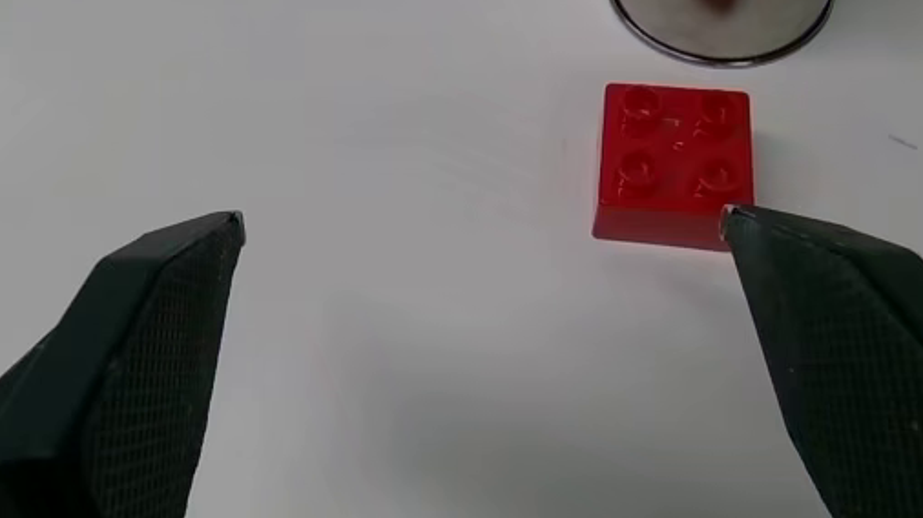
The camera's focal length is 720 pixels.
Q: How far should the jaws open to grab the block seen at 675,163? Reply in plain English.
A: Roughly 3.1 cm.
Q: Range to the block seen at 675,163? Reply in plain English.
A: It's roughly 15.6 cm from the lens.
